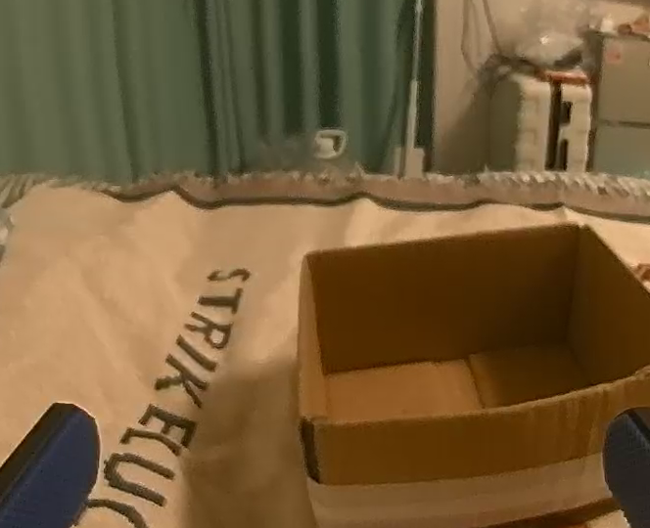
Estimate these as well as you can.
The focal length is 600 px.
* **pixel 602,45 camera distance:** 172 centimetres
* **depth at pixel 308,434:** 28 centimetres
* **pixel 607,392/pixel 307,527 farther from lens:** pixel 307,527
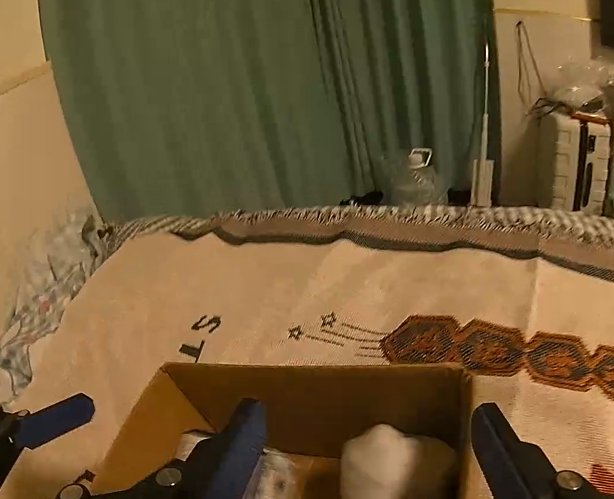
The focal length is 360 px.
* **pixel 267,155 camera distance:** 150 centimetres
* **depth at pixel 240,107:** 133 centimetres
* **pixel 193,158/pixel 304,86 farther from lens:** pixel 304,86
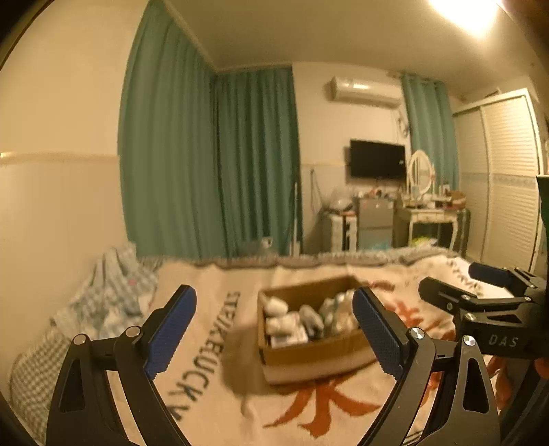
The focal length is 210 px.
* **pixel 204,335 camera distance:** 42 centimetres
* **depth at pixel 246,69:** 204 centimetres
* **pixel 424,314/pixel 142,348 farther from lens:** pixel 424,314
